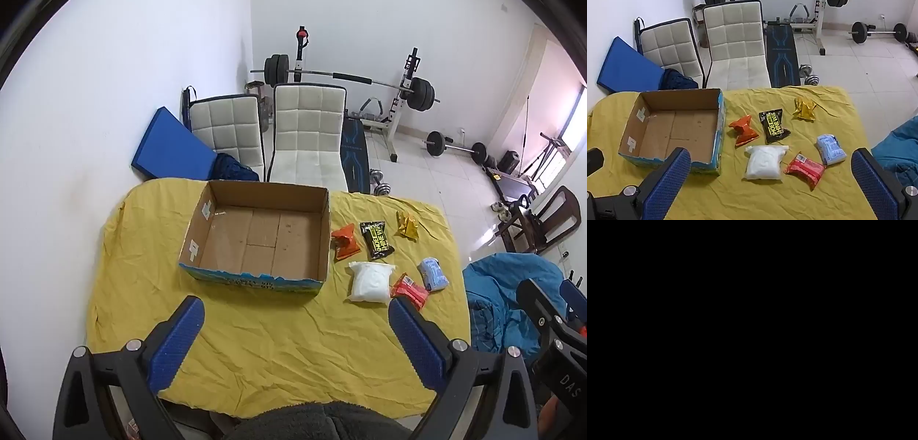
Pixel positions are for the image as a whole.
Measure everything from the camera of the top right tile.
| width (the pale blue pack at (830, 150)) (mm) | 67 |
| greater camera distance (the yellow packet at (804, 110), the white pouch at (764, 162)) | yellow packet |
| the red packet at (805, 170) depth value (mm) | 517 |
